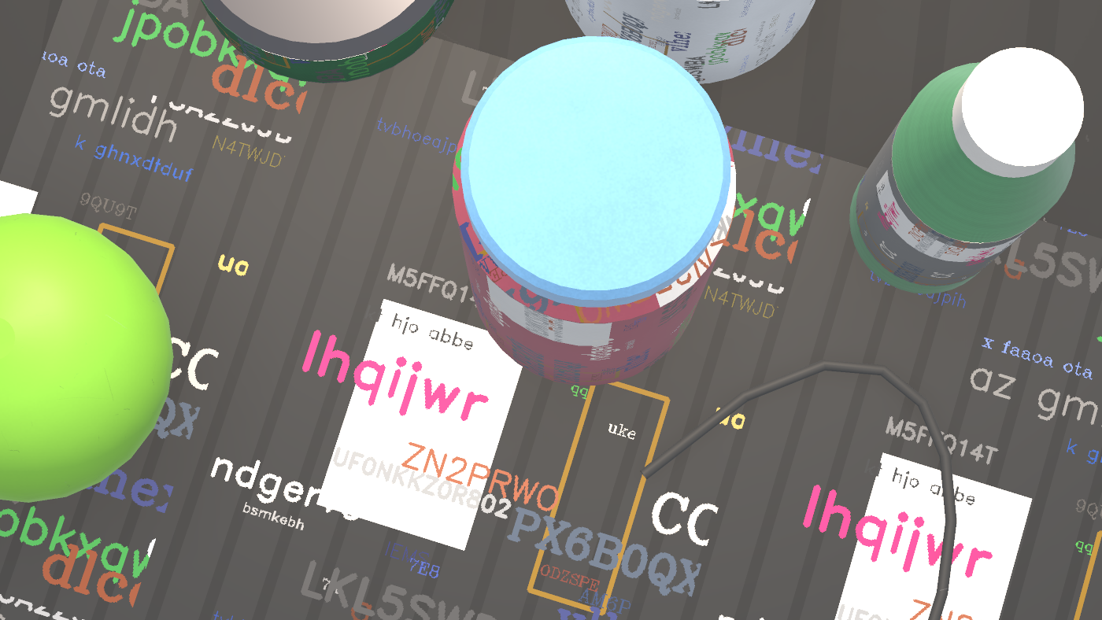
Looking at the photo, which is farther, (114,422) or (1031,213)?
(114,422)

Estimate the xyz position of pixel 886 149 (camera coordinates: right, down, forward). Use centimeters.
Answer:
(9.3, -4.5, 60.6)

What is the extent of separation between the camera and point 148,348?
2.014 ft

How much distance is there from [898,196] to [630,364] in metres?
0.09

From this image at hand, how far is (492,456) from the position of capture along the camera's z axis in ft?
2.18

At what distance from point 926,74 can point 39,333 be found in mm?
283

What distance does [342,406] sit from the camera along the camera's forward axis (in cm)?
66.7

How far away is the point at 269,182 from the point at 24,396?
119 millimetres

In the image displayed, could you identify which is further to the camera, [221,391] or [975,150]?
[221,391]

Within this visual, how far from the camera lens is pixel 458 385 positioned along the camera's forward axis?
668 mm

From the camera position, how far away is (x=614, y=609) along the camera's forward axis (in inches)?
25.87

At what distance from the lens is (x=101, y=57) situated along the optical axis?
2.243ft

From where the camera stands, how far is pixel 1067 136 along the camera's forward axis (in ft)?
1.75

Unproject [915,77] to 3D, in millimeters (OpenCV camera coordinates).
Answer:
(114, -73, 683)

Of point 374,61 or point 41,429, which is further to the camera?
point 374,61

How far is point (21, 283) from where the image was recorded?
597mm

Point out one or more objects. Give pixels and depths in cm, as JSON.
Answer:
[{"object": "bottle", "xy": [967, 170], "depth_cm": 55.4}]

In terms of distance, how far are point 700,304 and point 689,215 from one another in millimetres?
154
